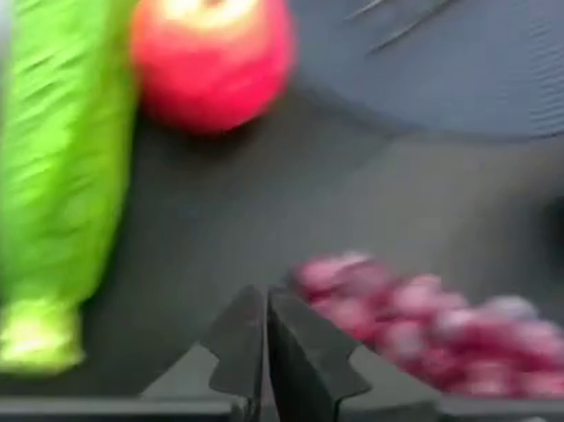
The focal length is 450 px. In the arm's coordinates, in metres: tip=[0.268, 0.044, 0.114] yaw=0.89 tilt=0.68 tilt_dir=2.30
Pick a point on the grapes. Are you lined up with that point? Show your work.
Grapes: pixel (441, 326)
Where the gripper would land, going straight down: (216, 340)
Error right in the picture ≈ 0.088 m
Error up in the picture ≈ 0.002 m
Picture right, in the arm's axes = (cos(yaw), sin(yaw)) = (cos(0.89), sin(0.89)) = (0.629, 0.777)
Picture up, in the arm's axes = (-sin(yaw), cos(yaw)) = (-0.777, 0.629)
Move = error right · picture right + error up · picture up = 0.088 · (0.629, 0.777) + 0.002 · (-0.777, 0.629) = (0.054, 0.070) m
New position = tip + move = (0.268, 0.044) + (0.054, 0.070) = (0.322, 0.114) m
Distance to move = √(0.054² + 0.070²) = 0.088 m
Lined up (within 0.02 m)? 0.088 ≥ 0.02, so no
